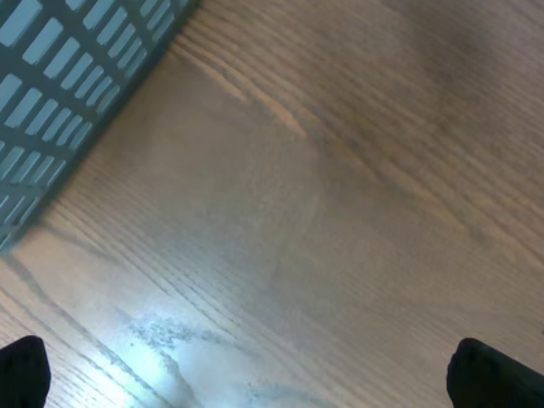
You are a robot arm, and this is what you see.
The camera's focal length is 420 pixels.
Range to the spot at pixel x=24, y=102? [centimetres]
Roughly 22.7 cm
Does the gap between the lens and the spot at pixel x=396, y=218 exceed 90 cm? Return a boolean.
False
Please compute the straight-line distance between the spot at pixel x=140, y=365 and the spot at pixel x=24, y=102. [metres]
Roughly 0.241 m
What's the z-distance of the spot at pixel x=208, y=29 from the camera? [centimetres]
Roughly 38.1 cm
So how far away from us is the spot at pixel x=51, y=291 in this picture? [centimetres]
Roughly 36.3 cm
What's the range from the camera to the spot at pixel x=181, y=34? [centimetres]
Roughly 38.0 cm
